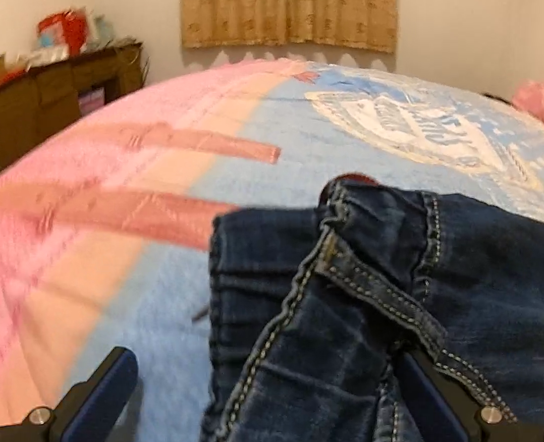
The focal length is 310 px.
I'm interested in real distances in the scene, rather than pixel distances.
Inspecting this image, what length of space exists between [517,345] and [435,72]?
2392 millimetres

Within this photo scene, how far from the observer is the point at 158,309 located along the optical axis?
0.433 ft

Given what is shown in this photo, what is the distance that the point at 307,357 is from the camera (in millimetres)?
84

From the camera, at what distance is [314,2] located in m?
1.71

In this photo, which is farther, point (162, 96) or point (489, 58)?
point (489, 58)

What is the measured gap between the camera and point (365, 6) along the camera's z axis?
1.67m

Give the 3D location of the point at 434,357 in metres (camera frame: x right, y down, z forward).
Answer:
(0.056, 0.045, 0.087)

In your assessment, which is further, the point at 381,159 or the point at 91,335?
the point at 381,159

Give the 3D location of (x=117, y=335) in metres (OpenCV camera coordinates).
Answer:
(-0.069, 0.049, 0.118)

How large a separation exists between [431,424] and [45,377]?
0.15m

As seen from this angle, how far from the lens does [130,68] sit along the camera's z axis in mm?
1895

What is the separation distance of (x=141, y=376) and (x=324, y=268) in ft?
0.28

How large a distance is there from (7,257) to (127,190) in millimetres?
99

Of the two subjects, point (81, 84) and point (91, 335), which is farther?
point (81, 84)

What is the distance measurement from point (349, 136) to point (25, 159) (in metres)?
0.37

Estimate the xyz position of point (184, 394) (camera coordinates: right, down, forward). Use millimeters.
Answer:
(-34, 66, 102)

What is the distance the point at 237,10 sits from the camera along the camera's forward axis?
1.79m

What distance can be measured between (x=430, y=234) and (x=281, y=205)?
111 mm

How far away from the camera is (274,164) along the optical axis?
0.846 feet

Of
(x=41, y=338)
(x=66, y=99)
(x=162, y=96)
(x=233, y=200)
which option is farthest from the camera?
(x=66, y=99)

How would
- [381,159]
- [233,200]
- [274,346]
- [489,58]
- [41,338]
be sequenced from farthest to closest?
[489,58] > [381,159] > [233,200] > [41,338] > [274,346]

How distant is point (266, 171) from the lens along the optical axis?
0.24 meters

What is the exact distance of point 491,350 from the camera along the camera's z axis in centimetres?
9.2
